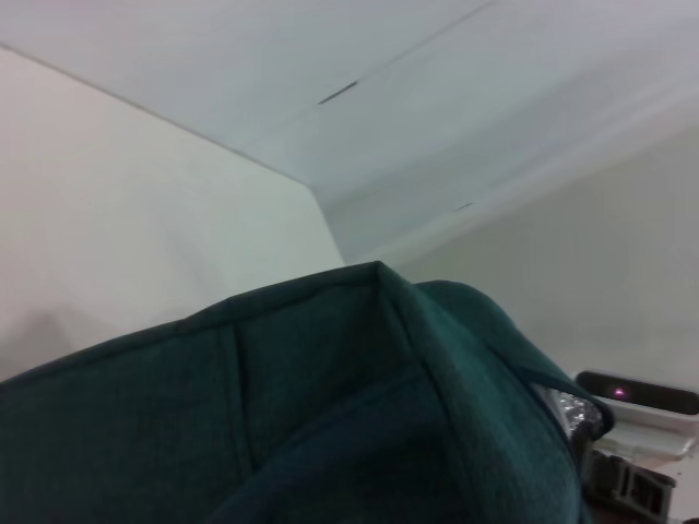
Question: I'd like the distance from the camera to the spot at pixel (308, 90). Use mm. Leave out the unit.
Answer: 602

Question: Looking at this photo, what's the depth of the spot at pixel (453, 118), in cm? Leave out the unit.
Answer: 81.0

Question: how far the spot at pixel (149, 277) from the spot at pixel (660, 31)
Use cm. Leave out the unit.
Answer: 66.7

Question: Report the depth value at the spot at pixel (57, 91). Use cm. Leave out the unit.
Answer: 44.0

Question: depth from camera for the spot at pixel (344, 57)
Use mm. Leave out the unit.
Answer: 571

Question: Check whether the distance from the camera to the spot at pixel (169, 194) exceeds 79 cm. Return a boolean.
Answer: False

